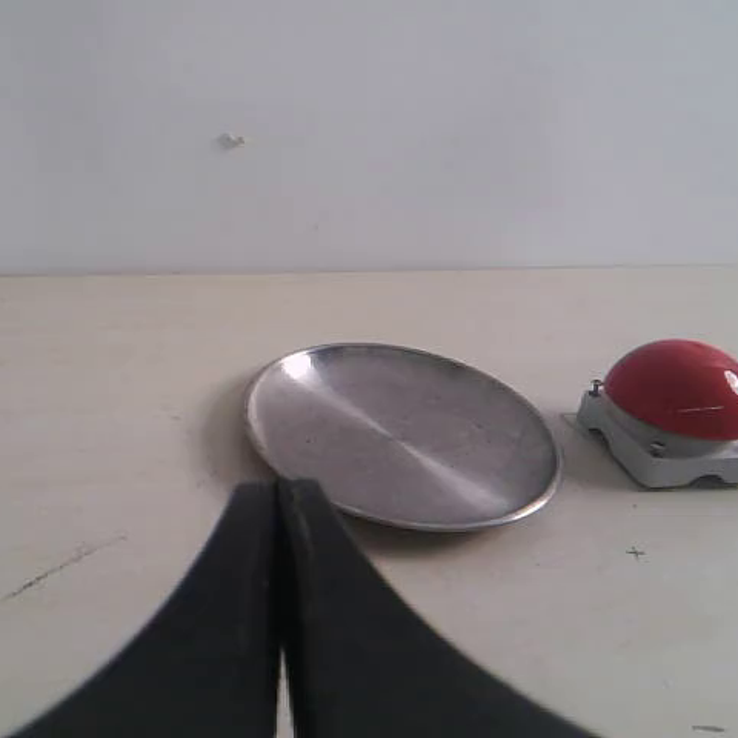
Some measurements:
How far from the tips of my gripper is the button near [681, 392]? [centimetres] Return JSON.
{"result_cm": 42.3}
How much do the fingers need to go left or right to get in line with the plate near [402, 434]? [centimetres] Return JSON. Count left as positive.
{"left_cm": -8.6}
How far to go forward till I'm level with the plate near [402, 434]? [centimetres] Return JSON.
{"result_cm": 33.6}
